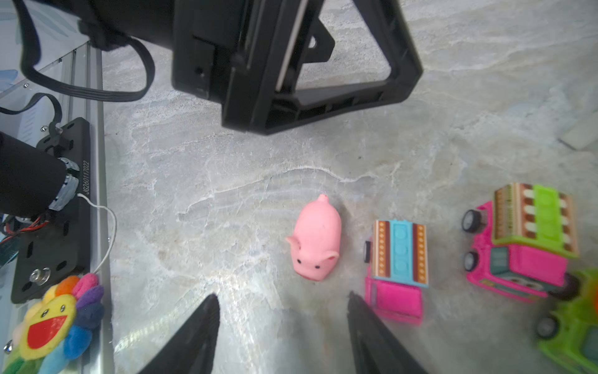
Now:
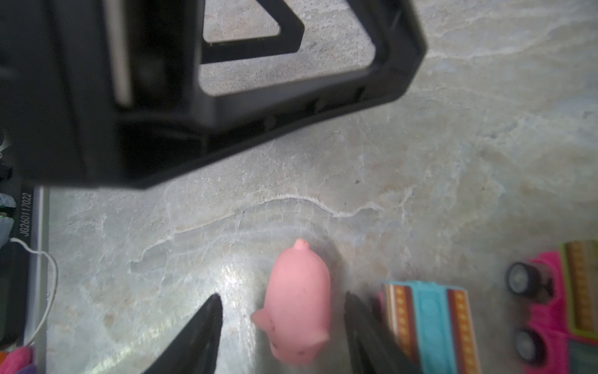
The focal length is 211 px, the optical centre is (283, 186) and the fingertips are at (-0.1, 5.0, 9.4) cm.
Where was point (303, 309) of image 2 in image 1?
[322, 238]
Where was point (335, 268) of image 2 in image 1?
[340, 217]
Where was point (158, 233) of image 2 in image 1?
[201, 193]
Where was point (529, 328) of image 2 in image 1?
[472, 250]
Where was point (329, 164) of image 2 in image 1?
[339, 144]
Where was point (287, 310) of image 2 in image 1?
[310, 239]
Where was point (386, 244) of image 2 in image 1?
[379, 200]
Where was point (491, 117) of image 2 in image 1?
[461, 114]
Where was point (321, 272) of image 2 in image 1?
[335, 215]
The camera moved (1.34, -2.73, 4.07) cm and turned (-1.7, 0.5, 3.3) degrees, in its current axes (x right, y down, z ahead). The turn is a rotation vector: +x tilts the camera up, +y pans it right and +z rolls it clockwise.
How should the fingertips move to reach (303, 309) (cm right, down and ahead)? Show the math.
Same point in image 1: (322, 238)
Lens distortion: small
Without the rotation = (322, 238) rotated by (1.7, -0.5, -3.3) degrees = (323, 229)
Shift in y = 229 - 309 = -80 px
Pixels from centre = 229 - 186 = 43 px
Depth = (focal length * move down - pixels from centre * move ahead) / shift = (211 * (-2.73) - 43 * 4.07) / (-80) = (-576.03 - 175.01) / (-80) = -751.04 / (-80) = 9.4 cm
Right of the camera ~ 0.9 cm
Down from the camera ~ 5.2 cm
From the fingertips = (right, down, depth) - fingertips = (0.9, 5.2, 9.4) - (-0.1, 5.0, 9.4) = (1.0, 0.2, 0.0) cm
Is that point where the fingertips would close? yes
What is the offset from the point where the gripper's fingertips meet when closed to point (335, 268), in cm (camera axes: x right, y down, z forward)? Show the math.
Same point in image 1: (340, 217)
Lens distortion: small
Without the rotation = (340, 217) rotated by (1.7, -0.5, -3.3) degrees = (339, 207)
Shift in y = 207 - 268 = -61 px
Pixels from centre = 207 - 186 = 21 px
Depth = (focal length * move down - pixels from centre * move ahead) / shift = (211 * (-2.73) - 21 * 4.07) / (-61) = (-576.03 - 85.47) / (-61) = -661.5 / (-61) = 10.8 cm
Right of the camera ~ 2.7 cm
Down from the camera ~ 4.0 cm
From the fingertips = (right, down, depth) - fingertips = (2.7, 4.0, 10.8) - (-0.1, 5.0, 9.4) = (2.8, -1.0, 1.4) cm
Is that point where the fingertips would close? no
